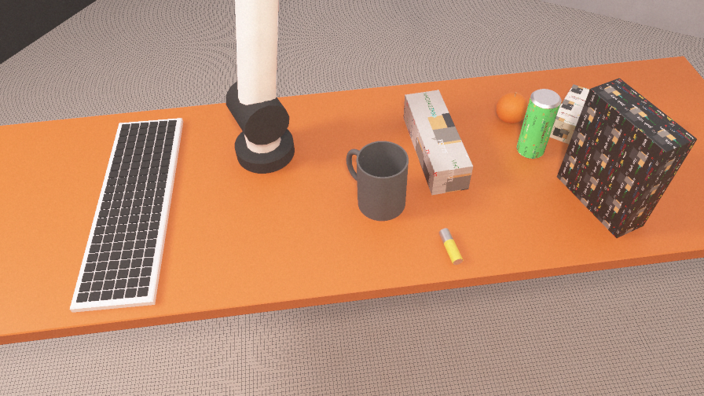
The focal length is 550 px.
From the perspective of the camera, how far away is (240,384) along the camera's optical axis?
1.728 metres

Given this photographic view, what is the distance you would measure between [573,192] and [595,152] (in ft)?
0.370

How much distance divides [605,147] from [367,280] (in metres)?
0.440

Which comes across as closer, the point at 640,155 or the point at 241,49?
the point at 640,155

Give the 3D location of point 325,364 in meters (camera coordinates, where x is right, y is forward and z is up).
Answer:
(-0.084, 1.763, -0.529)

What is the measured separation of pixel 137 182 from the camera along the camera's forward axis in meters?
1.039

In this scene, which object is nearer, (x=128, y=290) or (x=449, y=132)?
(x=128, y=290)

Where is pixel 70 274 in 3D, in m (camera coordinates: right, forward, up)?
(-0.472, 0.928, -0.128)

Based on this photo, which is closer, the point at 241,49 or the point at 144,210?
the point at 241,49

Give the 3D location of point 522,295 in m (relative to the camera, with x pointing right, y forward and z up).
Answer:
(0.584, 1.903, -0.333)

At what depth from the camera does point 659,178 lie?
2.761 ft

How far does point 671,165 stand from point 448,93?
1.618 feet

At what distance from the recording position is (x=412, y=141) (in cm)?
110.7

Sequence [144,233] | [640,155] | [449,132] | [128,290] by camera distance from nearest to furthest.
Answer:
[640,155]
[128,290]
[144,233]
[449,132]

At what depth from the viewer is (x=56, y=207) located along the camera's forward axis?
102.5 cm

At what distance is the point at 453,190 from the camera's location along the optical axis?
101.8 cm

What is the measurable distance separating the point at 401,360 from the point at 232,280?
998 millimetres

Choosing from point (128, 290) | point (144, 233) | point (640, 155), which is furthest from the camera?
point (144, 233)

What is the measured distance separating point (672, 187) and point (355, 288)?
2.021 feet

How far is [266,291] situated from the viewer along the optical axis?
897mm

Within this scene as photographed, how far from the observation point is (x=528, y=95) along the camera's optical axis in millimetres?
1190

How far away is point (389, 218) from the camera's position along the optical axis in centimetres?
98.0

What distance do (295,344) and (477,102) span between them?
1.031 metres
